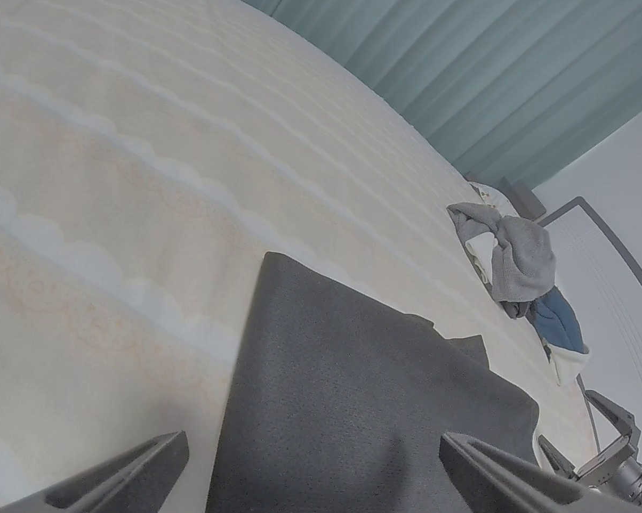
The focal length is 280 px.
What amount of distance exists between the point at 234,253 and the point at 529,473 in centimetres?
14.5

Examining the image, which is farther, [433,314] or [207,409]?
[433,314]

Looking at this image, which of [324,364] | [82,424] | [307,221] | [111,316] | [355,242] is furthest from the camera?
[355,242]

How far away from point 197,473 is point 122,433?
2.8 centimetres

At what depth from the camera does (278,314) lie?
121mm

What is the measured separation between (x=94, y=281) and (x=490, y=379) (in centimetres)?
26.1

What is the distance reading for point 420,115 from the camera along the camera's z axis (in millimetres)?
1360

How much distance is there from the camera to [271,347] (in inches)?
4.29

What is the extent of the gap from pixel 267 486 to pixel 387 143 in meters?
0.570

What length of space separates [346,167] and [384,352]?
0.723 feet

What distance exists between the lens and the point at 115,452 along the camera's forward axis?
5.8cm

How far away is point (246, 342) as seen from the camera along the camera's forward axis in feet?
0.360

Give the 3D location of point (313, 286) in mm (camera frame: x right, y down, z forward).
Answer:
(-4, 16, 142)

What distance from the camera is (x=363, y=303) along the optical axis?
0.153m

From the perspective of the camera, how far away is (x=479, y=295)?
36.4 cm

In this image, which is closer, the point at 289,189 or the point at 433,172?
the point at 289,189

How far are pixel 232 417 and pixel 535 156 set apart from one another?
1.987m

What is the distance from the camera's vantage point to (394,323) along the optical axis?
0.156 metres

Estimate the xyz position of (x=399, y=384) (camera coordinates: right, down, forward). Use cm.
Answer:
(4.3, 6.8, 13.5)

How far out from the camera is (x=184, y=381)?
86mm

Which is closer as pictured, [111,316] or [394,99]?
[111,316]

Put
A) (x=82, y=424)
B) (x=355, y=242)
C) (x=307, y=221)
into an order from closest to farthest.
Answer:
(x=82, y=424) → (x=307, y=221) → (x=355, y=242)

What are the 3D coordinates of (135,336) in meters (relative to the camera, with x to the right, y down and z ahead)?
(-0.067, 0.027, 0.085)
